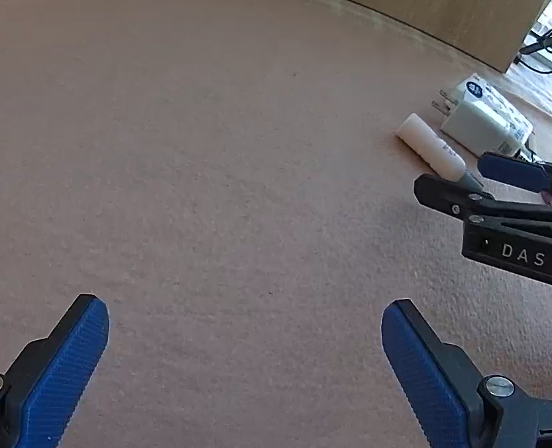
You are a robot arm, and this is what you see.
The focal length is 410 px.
Checking the spot at pixel (432, 149) against the spot at pixel (175, 358), the one with less depth is the spot at pixel (175, 358).
The camera depth at the spot at pixel (312, 395) is 0.166 metres.
The depth of the spot at pixel (354, 311) is 0.194 metres.
Looking through the camera, the spot at pixel (350, 346) is about 0.183 metres away.
Measured point to point, the spot at pixel (354, 311) and the spot at pixel (312, 395) are 0.048 metres apart.
The camera's distance to the spot at pixel (38, 70) comes out to 0.211 metres.
From the look of it, the spot at pixel (130, 117) is 0.214 metres from the camera.
The estimated distance from the spot at pixel (175, 358) to the spot at pixel (432, 149) is 0.209 metres.
